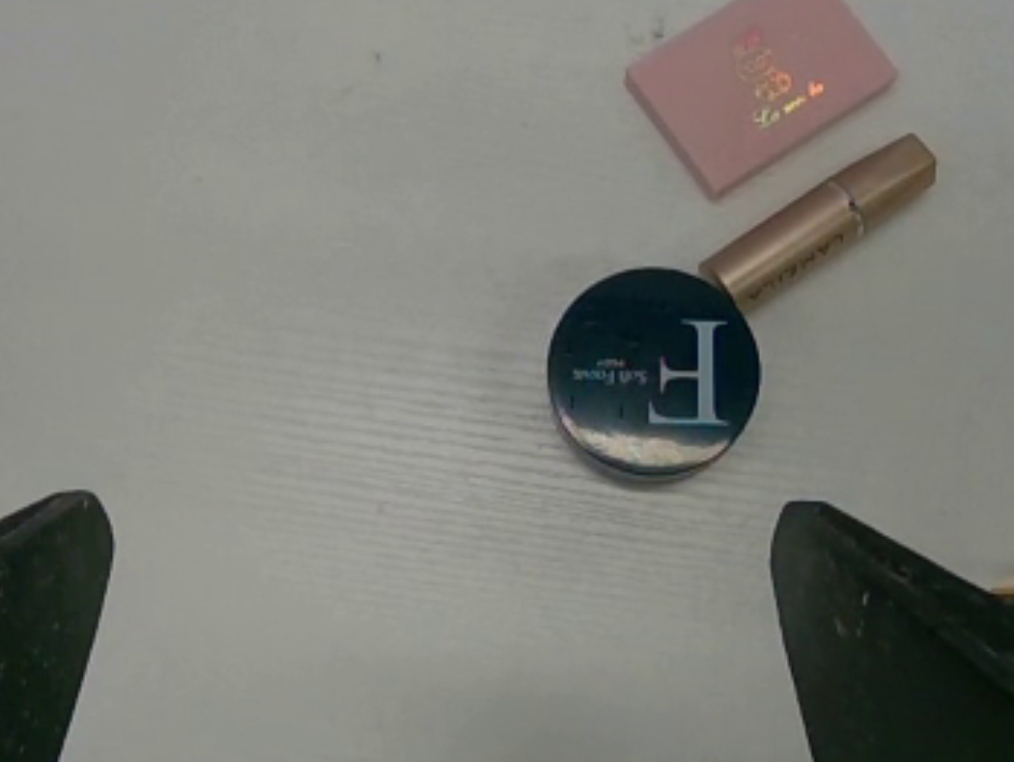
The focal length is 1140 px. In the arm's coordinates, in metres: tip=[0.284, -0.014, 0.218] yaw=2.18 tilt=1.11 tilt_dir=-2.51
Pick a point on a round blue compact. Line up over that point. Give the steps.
Round blue compact: at (653, 375)
Where the gripper would land: (488, 594)
Gap right in the picture ~ 0.050 m
Gap up in the picture ~ 0.063 m
Picture right, in the arm's axes = (cos(yaw), sin(yaw)) = (cos(2.18), sin(2.18)) = (-0.572, 0.820)
Picture up, in the arm's axes = (-sin(yaw), cos(yaw)) = (-0.820, -0.572)
Move = gap right * picture right + gap up * picture up = 0.050 * (-0.572, 0.820) + 0.063 * (-0.820, -0.572) = (-0.080, 0.005) m
New position = tip + move = (0.284, -0.014) + (-0.080, 0.005) = (0.204, -0.009) m
Length of the move = sqrt((-0.080)**2 + 0.005**2) = 0.080 m
Lined up before moving (within 0.02 m)? 0.080 >= 0.02, so no
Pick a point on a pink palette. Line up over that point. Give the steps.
Pink palette: at (763, 73)
Where the gripper would land: (488, 594)
Gap right in the picture ~ 0.090 m
Gap up in the picture ~ 0.167 m
Picture right, in the arm's axes = (cos(yaw), sin(yaw)) = (cos(2.18), sin(2.18)) = (-0.572, 0.820)
Picture up, in the arm's axes = (-sin(yaw), cos(yaw)) = (-0.820, -0.572)
Move = gap right * picture right + gap up * picture up = 0.090 * (-0.572, 0.820) + 0.167 * (-0.820, -0.572) = (-0.188, -0.022) m
New position = tip + move = (0.284, -0.014) + (-0.188, -0.022) = (0.096, -0.036) m
Length of the move = sqrt((-0.188)**2 + (-0.022)**2) = 0.189 m
Lined up before moving (within 0.02 m)? 0.189 >= 0.02, so no
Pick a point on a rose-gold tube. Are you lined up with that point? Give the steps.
Rose-gold tube: at (818, 218)
Where the gripper would land: (488, 594)
Gap right in the picture ~ 0.103 m
Gap up in the picture ~ 0.114 m
Picture right, in the arm's axes = (cos(yaw), sin(yaw)) = (cos(2.18), sin(2.18)) = (-0.572, 0.820)
Picture up, in the arm's axes = (-sin(yaw), cos(yaw)) = (-0.820, -0.572)
Move = gap right * picture right + gap up * picture up = 0.103 * (-0.572, 0.820) + 0.114 * (-0.820, -0.572) = (-0.152, 0.019) m
New position = tip + move = (0.284, -0.014) + (-0.152, 0.019) = (0.132, 0.005) m
Length of the move = sqrt((-0.152)**2 + 0.019**2) = 0.153 m
Lined up (within 0.02 m)? 0.153 >= 0.02, so no
